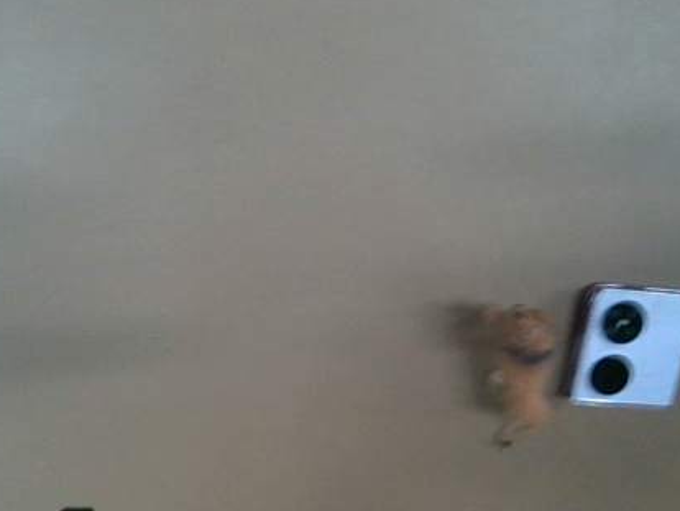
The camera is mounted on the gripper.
The lion at (519, 372) sits forty-one centimetres from the camera.
From the viewpoint of this photo, the spot at pixel (555, 357) is forty-six centimetres away.
From where the picture was taken, the spot at pixel (192, 382) is about forty-five centimetres away.
In camera coordinates, the spot at pixel (634, 125) has a depth of forty-three centimetres.
Looking through the camera, the spot at pixel (498, 354) is about forty-five centimetres away.
The distance of the spot at pixel (634, 125) from the lion at (519, 372) is about eighteen centimetres.
